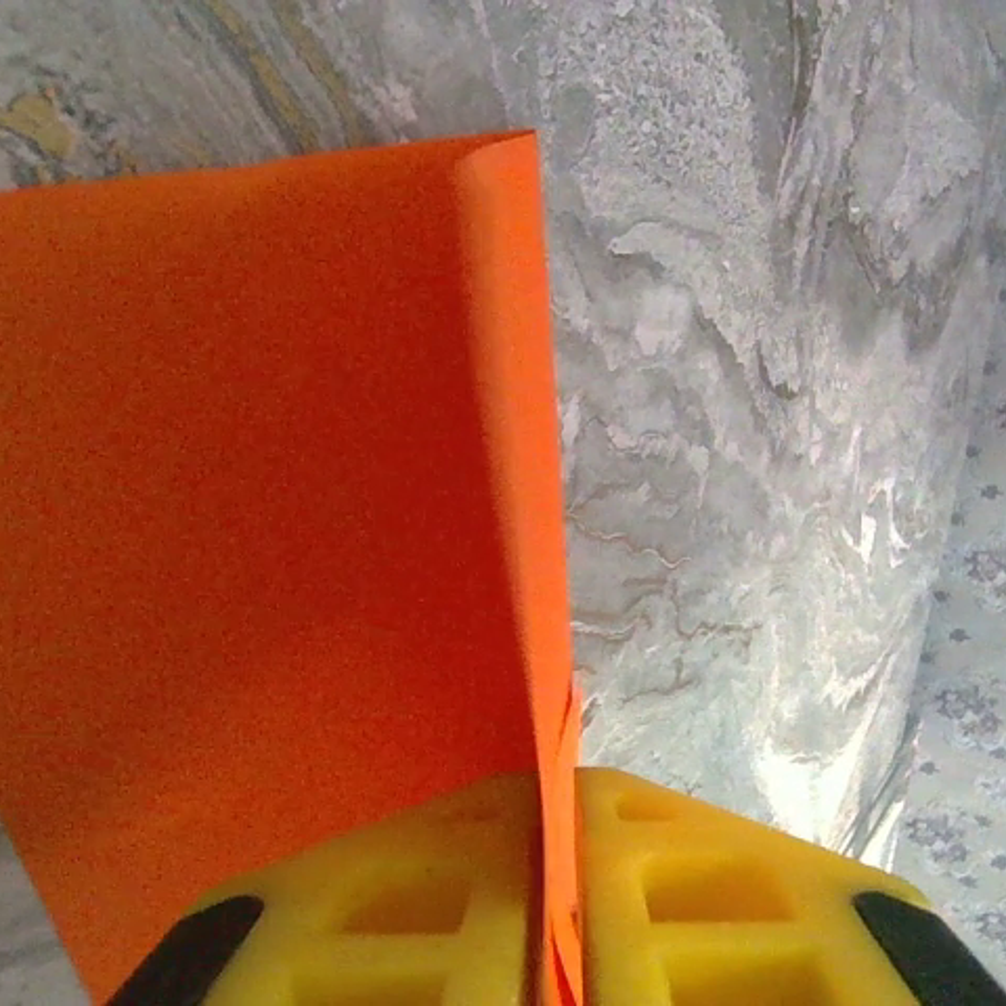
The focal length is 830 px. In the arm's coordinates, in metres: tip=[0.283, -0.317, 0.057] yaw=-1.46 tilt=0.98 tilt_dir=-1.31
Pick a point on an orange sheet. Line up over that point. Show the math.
Orange sheet: at (212, 470)
Going straight down, the gripper lands at: (383, 735)
Gap right in the picture: about -0.016 m
Gap up in the picture: about 0.039 m
Picture right, in the arm's axes = (cos(yaw), sin(yaw)) = (cos(-1.46), sin(-1.46)) = (0.111, -0.994)
Picture up, in the arm's axes = (-sin(yaw), cos(yaw)) = (0.994, 0.111)
Move = gap right * picture right + gap up * picture up = -0.016 * (0.111, -0.994) + 0.039 * (0.994, 0.111) = (0.037, 0.020) m
New position = tip + move = (0.283, -0.317) + (0.037, 0.020) = (0.320, -0.297) m
Length of the move = sqrt(0.037^2 + 0.020^2) = 0.042 m
Lined up already (within 0.02 m)? 0.042 >= 0.02, so no
